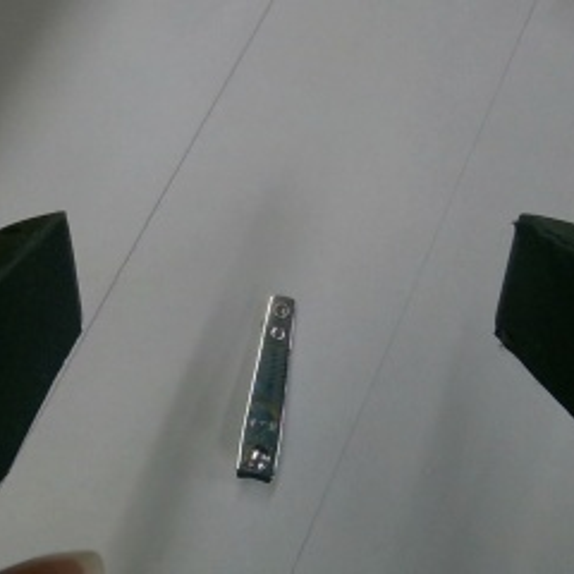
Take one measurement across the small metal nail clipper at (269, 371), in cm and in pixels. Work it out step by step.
True span ~ 5.7 cm
Edges: (255, 477), (280, 297)
Apparent span = sqrt((280 - 255)**2 + (477 - 297)**2) = 182 px
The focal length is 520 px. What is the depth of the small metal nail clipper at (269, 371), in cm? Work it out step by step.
Distance = focal length * true span / apparent span = 520 * 5.7 / 182 = 16.3 cm
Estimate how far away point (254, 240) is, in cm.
17.9
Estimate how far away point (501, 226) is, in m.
0.183
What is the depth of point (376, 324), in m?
0.174
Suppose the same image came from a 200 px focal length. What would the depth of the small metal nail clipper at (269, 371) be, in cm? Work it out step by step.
Distance = focal length * true span / apparent span = 200 * 5.7 / 182 = 6.3 cm
